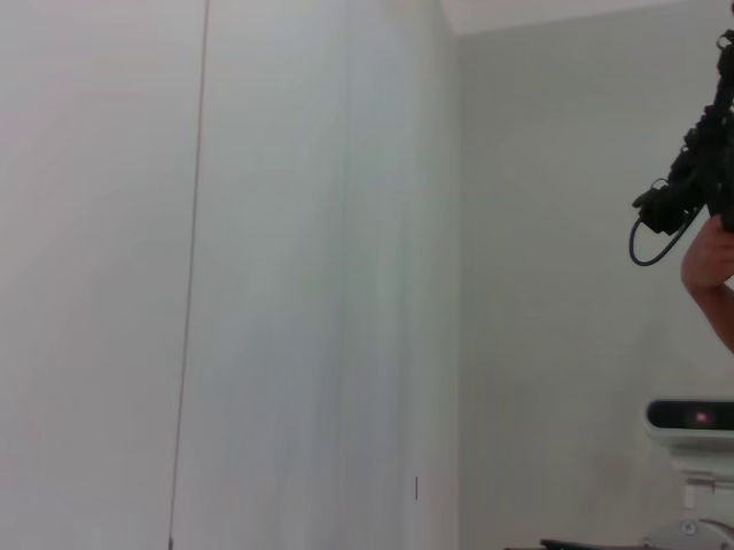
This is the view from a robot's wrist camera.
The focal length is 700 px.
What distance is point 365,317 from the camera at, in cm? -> 104.8 centimeters
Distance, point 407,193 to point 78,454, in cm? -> 87.8 centimeters
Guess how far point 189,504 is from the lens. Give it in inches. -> 24.8 inches
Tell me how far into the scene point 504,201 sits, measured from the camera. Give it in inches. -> 65.0 inches
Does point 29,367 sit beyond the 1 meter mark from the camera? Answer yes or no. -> no
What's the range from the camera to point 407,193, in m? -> 1.286 meters
